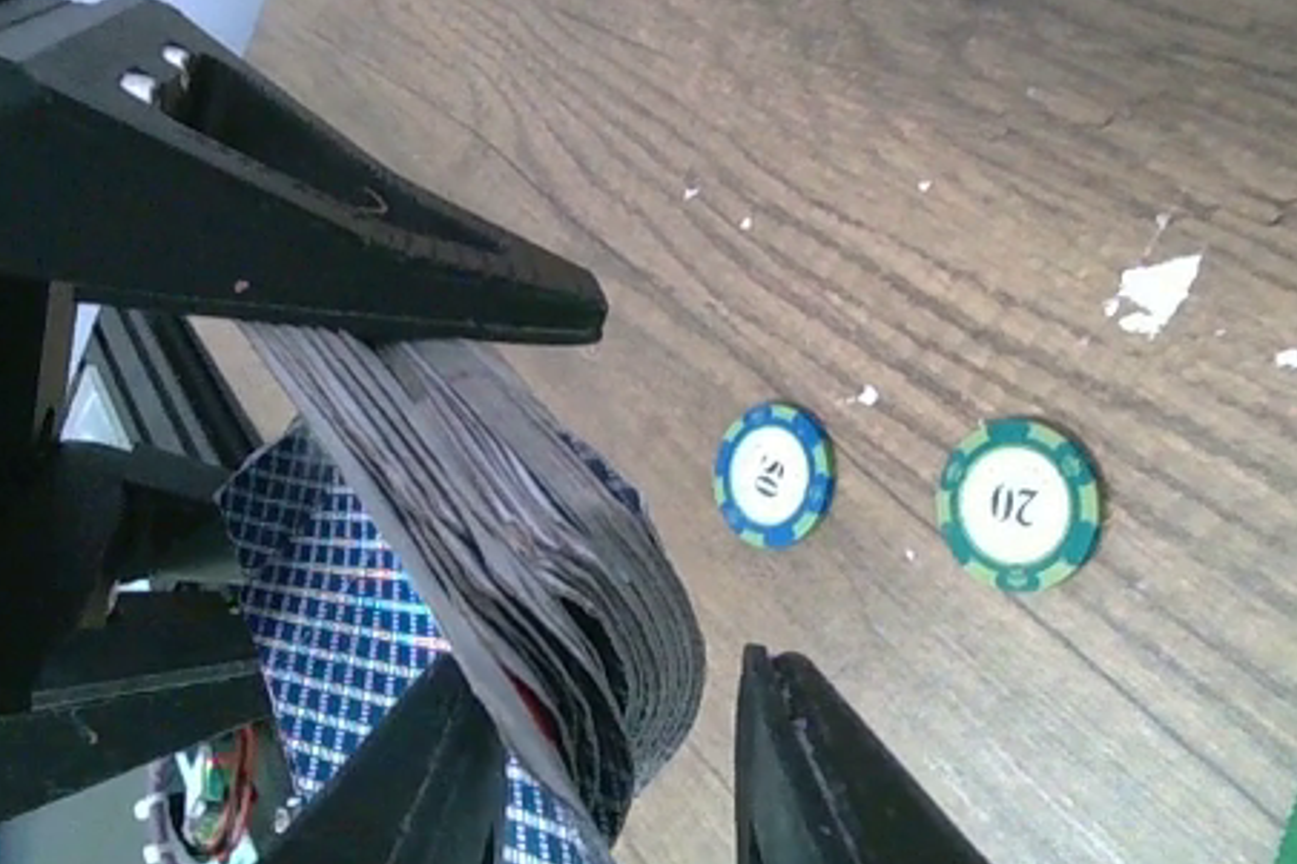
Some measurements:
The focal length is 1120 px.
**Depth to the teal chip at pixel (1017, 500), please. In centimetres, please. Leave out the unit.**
26

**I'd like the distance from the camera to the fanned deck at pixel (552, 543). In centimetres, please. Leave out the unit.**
11

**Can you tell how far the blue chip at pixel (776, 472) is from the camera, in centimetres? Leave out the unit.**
31

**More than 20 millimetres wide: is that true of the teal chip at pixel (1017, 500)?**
Yes.

